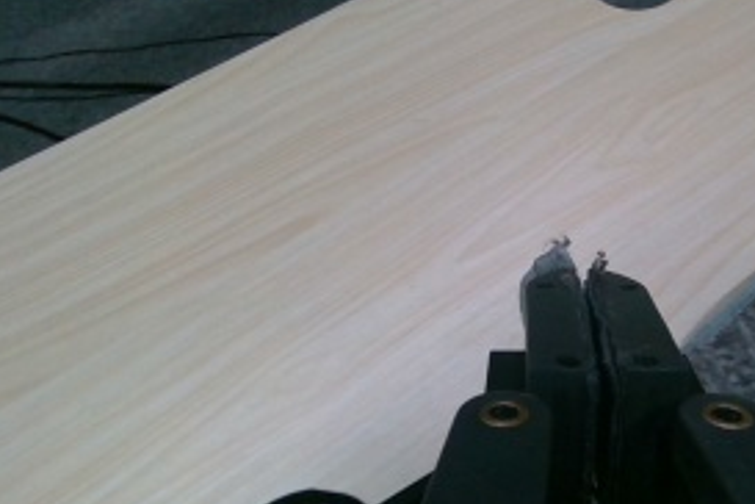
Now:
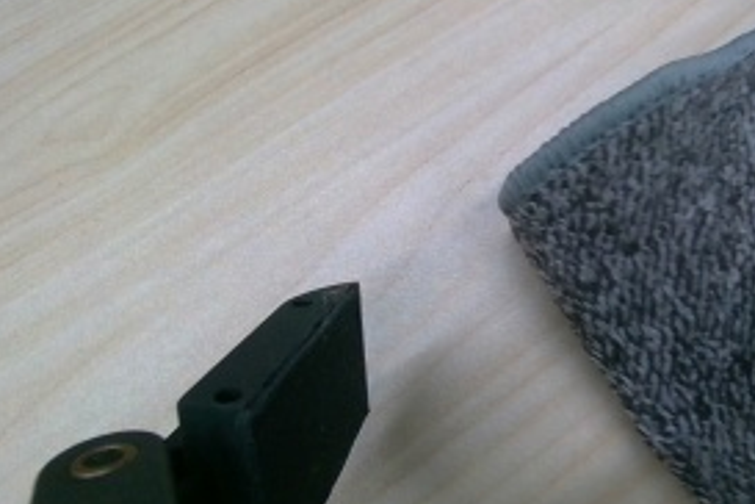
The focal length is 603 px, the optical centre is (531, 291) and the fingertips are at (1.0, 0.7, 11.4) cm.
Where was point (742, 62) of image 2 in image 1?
[705, 345]
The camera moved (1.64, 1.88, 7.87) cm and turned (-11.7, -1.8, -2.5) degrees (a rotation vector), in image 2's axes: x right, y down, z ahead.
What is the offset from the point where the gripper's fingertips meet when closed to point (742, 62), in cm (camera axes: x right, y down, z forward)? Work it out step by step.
Match in image 1: (705, 345)
Lens distortion: small
Corrected for the turn = (705, 345) rotated by (11.7, 1.8, 2.5) degrees = (726, 229)
Disparity in y = 229 - 62 = 167 px
Pixels from centre = 229 - 291 = -62 px
Depth = (focal length · move down - pixels from centre · move ahead) / disparity = (603 · 1.88 - (-62) · 7.87) / 167 = (1133.64 - (-487.94)) / 167 = 1621.58 / 167 = 9.7 cm
Right of the camera = (x - centre x) · depth / focal length = (742 - 531) · 9.7 / 603 = 3.4 cm
Down from the camera = (y - centre y) · depth / focal length = (62 - 291) · 9.7 / 603 = -3.7 cm
Offset = (right, down, depth) - fingertips = (3.4, -3.7, 9.7) - (1.0, 0.7, 11.4) = (2.4, -4.4, -1.7) cm
Between the fingers? no
